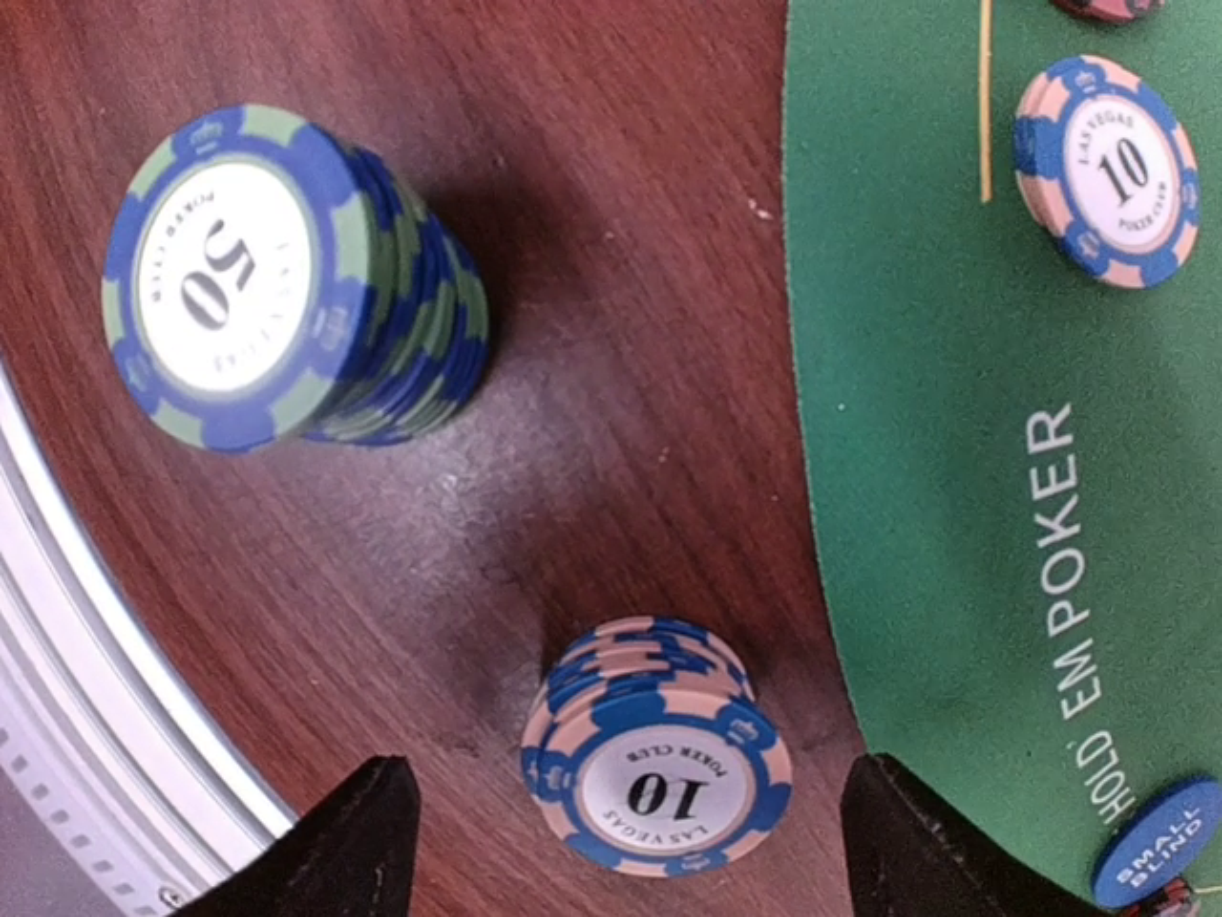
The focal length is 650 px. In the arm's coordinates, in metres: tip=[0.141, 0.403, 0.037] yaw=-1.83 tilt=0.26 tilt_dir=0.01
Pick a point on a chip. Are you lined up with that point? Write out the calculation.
Chip: pixel (1104, 161)
Spot straight below the gripper: (631, 800)
Offset right in the image ≈ 0.079 m
Offset up in the image ≈ 0.103 m
Image right, in the arm's axes = (cos(yaw), sin(yaw)) = (cos(-1.83), sin(-1.83)) = (-0.256, -0.967)
Image up, in the arm's axes = (-sin(yaw), cos(yaw)) = (0.967, -0.256)
Move = offset right × image right + offset up × image up = 0.079 × (-0.256, -0.967) + 0.103 × (0.967, -0.256) = (0.079, -0.103) m
New position = tip + move = (0.141, 0.403) + (0.079, -0.103) = (0.220, 0.300) m
Length of the move = √(0.079² + (-0.103)²) = 0.130 m
Lined up (within 0.02 m)? 0.130 ≥ 0.02, so no
